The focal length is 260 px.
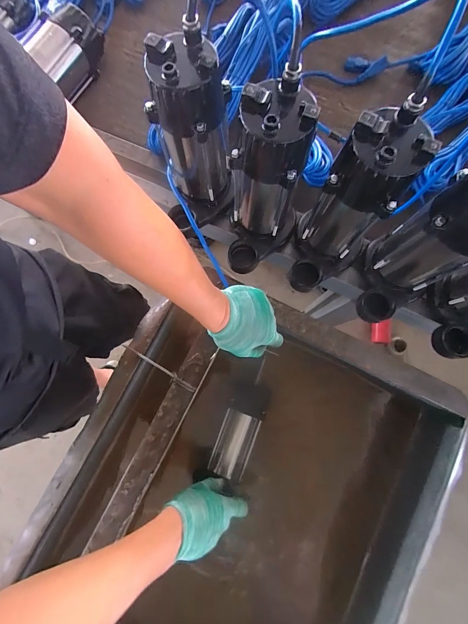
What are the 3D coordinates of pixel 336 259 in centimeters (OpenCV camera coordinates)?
(17.6, -9.1, 45.2)

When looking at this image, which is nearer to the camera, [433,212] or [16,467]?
[433,212]

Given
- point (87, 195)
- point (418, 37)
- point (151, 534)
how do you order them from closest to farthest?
point (87, 195)
point (151, 534)
point (418, 37)

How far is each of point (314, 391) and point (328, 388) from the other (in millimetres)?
30

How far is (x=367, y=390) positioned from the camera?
549 millimetres

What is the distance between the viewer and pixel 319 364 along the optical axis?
58.7 centimetres

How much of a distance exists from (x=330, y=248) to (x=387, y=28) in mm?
530

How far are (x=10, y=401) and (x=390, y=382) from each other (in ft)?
1.966

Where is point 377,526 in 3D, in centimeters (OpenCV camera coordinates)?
(27.5, 41.3, 50.5)

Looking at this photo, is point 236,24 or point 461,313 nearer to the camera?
point 461,313

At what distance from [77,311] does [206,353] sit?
27.7 cm

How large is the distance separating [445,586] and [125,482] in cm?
139.5

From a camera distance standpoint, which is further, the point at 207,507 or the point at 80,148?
the point at 207,507

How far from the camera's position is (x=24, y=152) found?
15.7 centimetres

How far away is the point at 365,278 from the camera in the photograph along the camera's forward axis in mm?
474

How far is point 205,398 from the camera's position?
62.3 cm

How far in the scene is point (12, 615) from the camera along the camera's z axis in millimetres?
236

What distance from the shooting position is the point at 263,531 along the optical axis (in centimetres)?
56.7

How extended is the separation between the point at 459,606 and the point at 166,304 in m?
1.552

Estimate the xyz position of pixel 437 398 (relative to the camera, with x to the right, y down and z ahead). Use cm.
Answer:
(35.1, 14.9, 45.2)

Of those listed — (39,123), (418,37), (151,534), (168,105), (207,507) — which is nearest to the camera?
(39,123)

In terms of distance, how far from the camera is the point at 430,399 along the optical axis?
1.490ft

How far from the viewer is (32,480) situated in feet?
3.930
